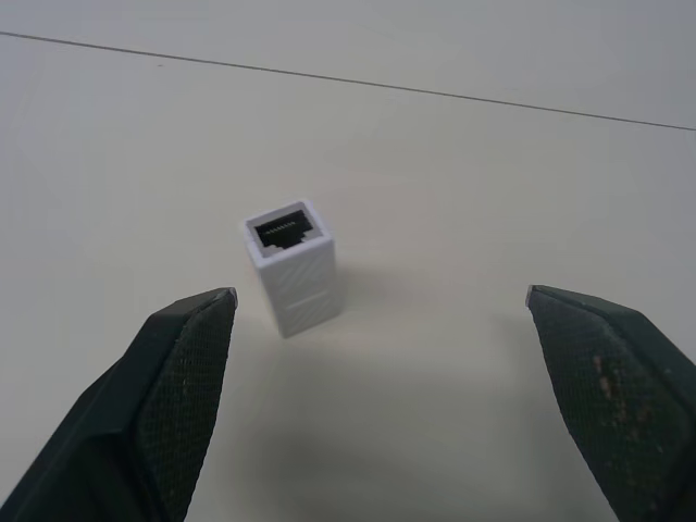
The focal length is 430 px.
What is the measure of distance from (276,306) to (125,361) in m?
0.050

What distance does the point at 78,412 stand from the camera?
59 millimetres

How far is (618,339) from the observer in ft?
0.223

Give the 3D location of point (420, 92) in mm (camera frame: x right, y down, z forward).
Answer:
(35, -82, 206)

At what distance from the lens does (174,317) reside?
0.075m

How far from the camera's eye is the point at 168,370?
0.065 metres

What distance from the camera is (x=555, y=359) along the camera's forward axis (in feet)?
0.291

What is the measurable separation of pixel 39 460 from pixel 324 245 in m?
0.067

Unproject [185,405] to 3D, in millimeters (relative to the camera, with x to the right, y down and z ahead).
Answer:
(-27, 23, 70)

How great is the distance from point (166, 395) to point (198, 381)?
0.039ft

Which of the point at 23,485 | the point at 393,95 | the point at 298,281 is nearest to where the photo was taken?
the point at 23,485

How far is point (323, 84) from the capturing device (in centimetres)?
21.2

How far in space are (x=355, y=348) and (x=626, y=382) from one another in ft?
0.231

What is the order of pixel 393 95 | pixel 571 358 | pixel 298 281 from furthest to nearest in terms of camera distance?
pixel 393 95 > pixel 298 281 > pixel 571 358

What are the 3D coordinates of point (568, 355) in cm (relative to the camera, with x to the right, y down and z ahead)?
(4.3, 1.8, 8.3)

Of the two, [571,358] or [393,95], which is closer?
[571,358]

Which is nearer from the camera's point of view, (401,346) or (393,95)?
(401,346)

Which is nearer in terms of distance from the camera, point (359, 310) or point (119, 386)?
point (119, 386)

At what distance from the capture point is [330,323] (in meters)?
0.128

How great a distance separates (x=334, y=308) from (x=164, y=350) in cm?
6.3

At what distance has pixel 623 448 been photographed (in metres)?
0.066

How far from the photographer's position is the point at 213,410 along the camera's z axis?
0.275 ft
